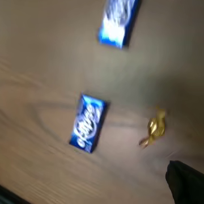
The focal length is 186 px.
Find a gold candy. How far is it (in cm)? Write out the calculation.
Pixel: (155, 127)
Opposite edges: (149, 145), (164, 110)
Apparent size = √((164 − 149)² + (145 − 110)²) = 38 px
True size ≈ 5.1 cm
Distance from the camera = focal length × true size / apparent size = 186 × 5.1 / 38 = 25.0 cm
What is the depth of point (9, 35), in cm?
30.8
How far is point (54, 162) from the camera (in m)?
0.304
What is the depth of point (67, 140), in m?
0.291
